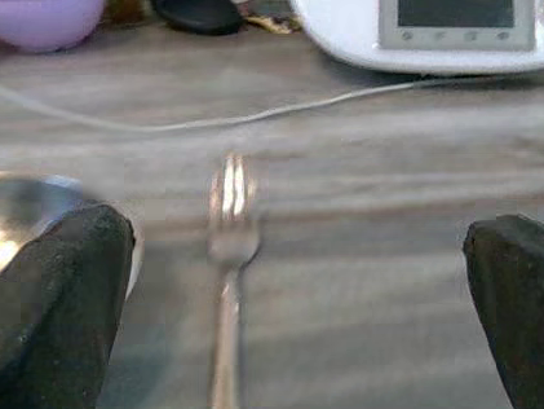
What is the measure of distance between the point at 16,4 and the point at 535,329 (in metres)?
0.552

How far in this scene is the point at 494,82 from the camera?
458 millimetres

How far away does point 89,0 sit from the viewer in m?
0.537

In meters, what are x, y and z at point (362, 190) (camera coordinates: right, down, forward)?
(0.050, -0.008, 0.296)

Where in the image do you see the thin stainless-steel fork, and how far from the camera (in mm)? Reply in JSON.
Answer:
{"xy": [225, 338], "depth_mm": 197}

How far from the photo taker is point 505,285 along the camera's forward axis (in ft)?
0.296

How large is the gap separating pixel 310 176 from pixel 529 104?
21.4 centimetres

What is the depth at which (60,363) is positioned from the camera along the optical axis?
0.219 feet

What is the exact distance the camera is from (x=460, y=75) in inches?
18.23

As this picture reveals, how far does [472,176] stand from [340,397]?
0.606 feet

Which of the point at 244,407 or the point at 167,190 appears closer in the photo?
the point at 244,407

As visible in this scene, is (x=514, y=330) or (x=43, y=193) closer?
(x=514, y=330)

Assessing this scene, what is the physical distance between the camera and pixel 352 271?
23.4cm

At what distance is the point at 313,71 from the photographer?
488 mm

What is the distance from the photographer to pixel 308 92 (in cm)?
44.0

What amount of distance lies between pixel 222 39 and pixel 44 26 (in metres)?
0.187

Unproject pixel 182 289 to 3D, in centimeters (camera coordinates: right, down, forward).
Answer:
(-3.9, 3.6, 22.2)

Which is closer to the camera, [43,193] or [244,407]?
[244,407]
